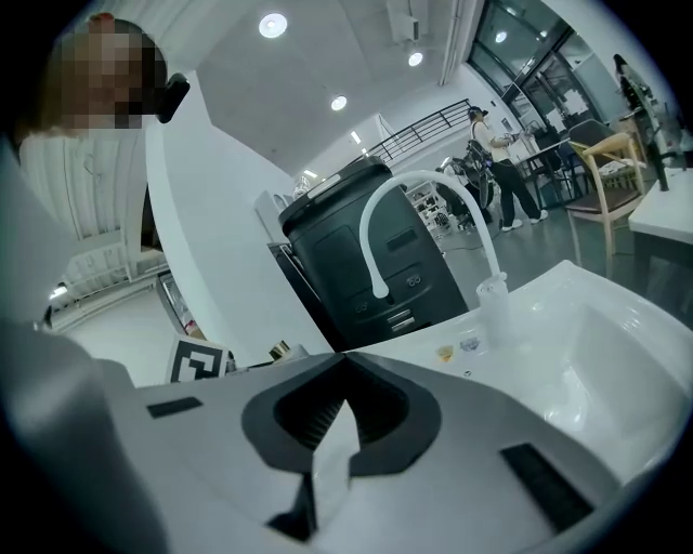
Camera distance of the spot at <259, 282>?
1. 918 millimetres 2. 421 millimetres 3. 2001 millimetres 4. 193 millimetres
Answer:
2.
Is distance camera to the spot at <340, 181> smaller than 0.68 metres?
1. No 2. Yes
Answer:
2.
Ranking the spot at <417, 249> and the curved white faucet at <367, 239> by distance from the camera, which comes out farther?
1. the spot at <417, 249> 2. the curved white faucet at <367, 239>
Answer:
1.
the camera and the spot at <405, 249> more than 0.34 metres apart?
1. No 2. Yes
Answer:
2.
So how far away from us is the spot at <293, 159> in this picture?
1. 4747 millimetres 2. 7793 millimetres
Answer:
1.
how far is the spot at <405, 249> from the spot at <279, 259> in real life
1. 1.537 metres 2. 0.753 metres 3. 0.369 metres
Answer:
2.
